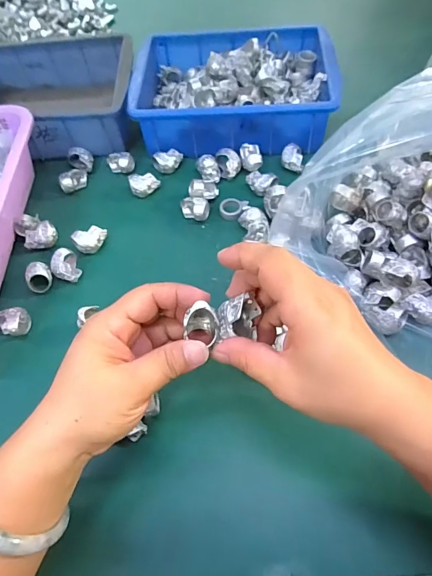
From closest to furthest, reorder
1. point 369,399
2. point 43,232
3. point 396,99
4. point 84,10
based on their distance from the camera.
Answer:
point 369,399 < point 396,99 < point 43,232 < point 84,10

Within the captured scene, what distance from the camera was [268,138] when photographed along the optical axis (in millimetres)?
474

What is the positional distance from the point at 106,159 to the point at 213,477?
15.34 inches

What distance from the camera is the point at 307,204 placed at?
16.00 inches

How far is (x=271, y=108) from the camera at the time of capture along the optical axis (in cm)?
44.4

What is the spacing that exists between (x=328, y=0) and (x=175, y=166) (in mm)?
599

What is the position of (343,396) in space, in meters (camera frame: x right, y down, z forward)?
(0.066, 0.056, 0.200)

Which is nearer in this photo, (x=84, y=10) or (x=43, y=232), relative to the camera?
(x=43, y=232)

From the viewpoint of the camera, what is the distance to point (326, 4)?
2.589ft

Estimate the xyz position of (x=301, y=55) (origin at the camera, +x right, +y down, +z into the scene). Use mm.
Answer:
(111, -303, 505)

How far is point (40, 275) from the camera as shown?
39.3 cm

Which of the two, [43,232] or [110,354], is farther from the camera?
[43,232]

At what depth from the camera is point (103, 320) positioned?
9.24 inches

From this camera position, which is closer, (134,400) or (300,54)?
(134,400)

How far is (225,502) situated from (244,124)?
0.390 meters

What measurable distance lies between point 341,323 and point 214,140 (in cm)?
33.8

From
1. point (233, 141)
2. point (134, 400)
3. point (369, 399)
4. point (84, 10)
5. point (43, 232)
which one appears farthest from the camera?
point (84, 10)

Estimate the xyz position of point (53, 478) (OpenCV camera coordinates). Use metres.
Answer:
(-0.092, 0.108, 0.220)

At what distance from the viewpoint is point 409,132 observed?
36.9cm

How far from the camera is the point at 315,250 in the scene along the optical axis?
38.3cm

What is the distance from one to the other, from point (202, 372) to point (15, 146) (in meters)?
0.304

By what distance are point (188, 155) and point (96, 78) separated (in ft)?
0.693

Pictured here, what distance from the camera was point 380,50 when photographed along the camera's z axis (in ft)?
2.605
